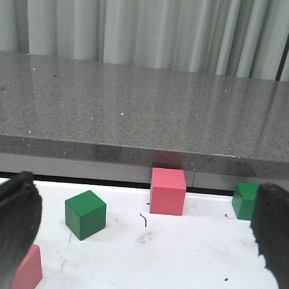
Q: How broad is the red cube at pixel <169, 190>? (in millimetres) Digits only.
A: 63
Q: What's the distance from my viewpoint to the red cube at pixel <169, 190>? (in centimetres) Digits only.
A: 51.0
